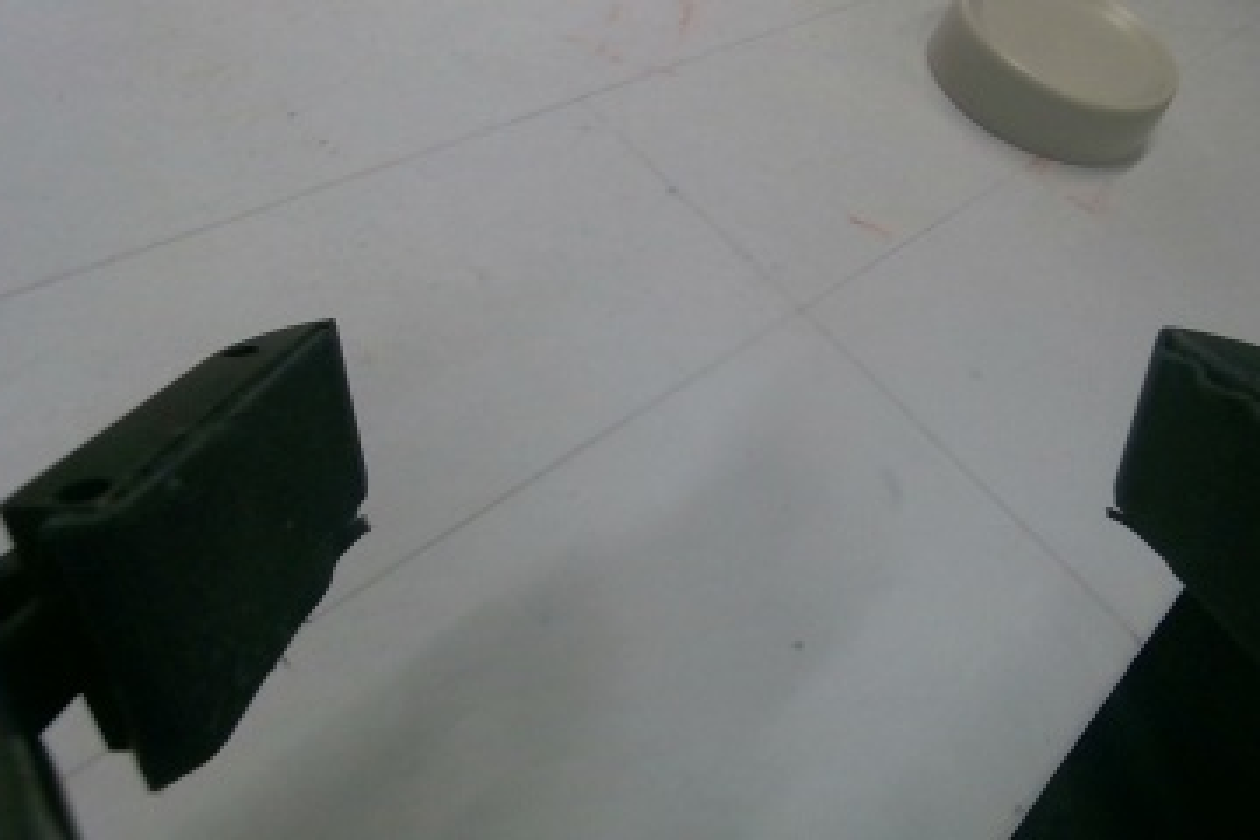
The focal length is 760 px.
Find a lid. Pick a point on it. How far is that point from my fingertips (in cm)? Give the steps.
Where the fingertips would meet: pixel (726, 387), depth ≈ 10.8 cm
Lid: pixel (1055, 75), depth ≈ 24.3 cm
Forward = object depth - fingertip depth = 24.3 - 10.8 = 13.5 cm
Right of the fingertips ≈ 11.2 cm
Down from the fingertips ≈ -10.6 cm
Distance = √(forward² + right² + down²) = √(13.5² + 11.2² + (-10.6)²) = 20.5 cm
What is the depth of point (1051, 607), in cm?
16.3
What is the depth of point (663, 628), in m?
0.143
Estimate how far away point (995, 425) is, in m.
0.187
